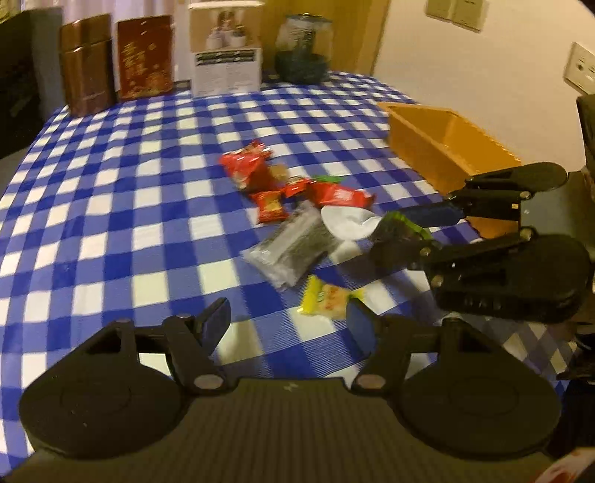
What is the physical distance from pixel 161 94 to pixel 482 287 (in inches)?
22.48

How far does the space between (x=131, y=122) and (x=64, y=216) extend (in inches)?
8.78

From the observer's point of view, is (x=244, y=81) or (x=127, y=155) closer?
(x=127, y=155)

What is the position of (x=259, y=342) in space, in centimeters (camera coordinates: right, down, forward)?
(-2.0, 7.3, 17.6)

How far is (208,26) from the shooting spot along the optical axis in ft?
1.202

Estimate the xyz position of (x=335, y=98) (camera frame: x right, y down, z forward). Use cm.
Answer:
(9.8, -28.1, 51.7)

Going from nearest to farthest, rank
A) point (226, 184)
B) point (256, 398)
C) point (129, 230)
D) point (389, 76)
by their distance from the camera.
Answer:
point (256, 398) → point (129, 230) → point (226, 184) → point (389, 76)

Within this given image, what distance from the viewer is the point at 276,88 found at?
1.697 feet

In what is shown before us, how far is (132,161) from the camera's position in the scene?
30.0cm

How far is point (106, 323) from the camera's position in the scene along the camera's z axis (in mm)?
163

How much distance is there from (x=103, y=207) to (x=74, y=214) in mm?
36

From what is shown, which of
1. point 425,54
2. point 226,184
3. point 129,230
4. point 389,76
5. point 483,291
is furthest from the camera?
point 389,76

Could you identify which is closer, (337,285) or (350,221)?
(350,221)

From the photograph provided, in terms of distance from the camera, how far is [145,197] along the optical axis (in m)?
0.259

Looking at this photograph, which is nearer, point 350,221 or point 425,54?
point 350,221

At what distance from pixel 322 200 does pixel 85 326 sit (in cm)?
22.3

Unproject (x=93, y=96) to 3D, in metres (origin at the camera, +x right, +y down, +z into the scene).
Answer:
(-0.361, -0.256, 0.371)

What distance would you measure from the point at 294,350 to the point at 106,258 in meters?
0.173

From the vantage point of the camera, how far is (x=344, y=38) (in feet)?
1.978

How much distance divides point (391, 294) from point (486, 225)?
6.43 inches

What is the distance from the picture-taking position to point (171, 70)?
0.431 m

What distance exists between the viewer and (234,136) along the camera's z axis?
0.366m

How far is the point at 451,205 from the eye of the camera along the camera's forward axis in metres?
0.179
